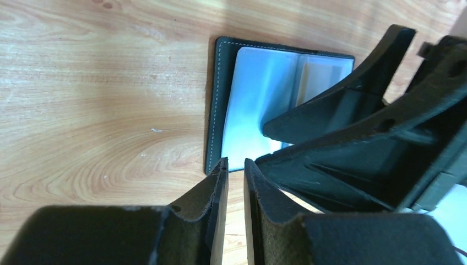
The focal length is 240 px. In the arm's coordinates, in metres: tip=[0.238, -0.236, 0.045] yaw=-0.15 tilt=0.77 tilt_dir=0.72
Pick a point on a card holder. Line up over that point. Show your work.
Card holder: at (258, 67)
Spot straight below the gripper: (208, 143)
Gap right in the image ≈ 0.038 m
Gap up in the image ≈ 0.055 m
Image right, in the arm's axes = (cos(yaw), sin(yaw)) = (cos(-0.15), sin(-0.15)) = (0.989, -0.149)
Image up, in the arm's axes = (-sin(yaw), cos(yaw)) = (0.149, 0.989)
Move = gap right × image right + gap up × image up = 0.038 × (0.989, -0.149) + 0.055 × (0.149, 0.989) = (0.046, 0.049) m
Goal = tip + move = (0.238, -0.236) + (0.046, 0.049) = (0.284, -0.187) m
Distance to move = √(0.046² + 0.049²) = 0.067 m
Already lined up (within 0.02 m)? 0.067 ≥ 0.02, so no
